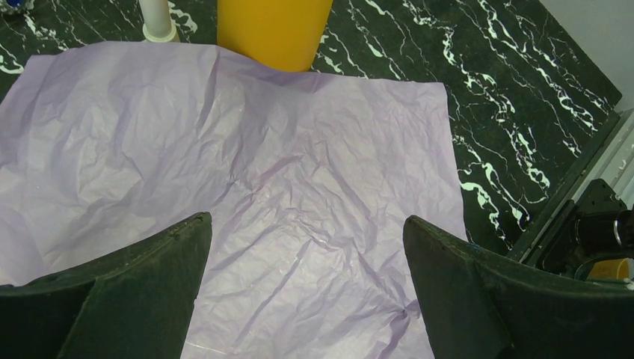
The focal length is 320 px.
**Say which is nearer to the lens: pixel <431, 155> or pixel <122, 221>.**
pixel <122, 221>

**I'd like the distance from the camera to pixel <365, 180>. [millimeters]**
415

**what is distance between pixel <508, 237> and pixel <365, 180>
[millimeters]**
230

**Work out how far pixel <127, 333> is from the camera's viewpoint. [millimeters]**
83

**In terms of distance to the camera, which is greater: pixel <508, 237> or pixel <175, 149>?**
pixel <508, 237>

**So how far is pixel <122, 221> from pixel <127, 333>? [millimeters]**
279

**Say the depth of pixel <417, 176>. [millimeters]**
436

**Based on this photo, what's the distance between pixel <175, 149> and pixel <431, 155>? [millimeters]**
329

